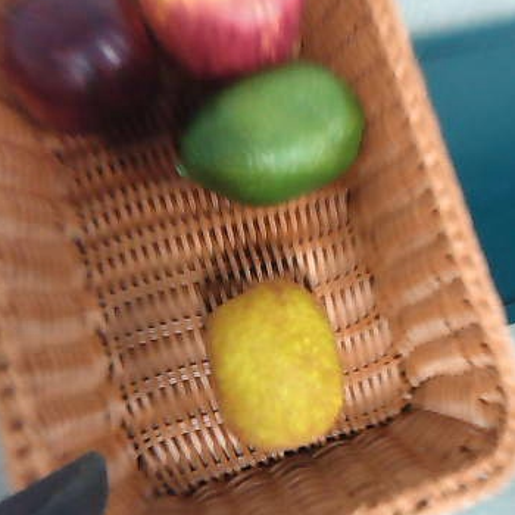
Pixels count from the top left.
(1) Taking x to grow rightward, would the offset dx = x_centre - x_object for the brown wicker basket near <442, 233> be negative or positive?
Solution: Negative
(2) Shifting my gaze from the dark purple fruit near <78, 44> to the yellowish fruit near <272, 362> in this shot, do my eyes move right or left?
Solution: Right
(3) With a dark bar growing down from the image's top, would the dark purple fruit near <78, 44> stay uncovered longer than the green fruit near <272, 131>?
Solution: No
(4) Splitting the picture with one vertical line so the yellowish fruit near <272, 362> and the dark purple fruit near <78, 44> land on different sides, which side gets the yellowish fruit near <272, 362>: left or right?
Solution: Right
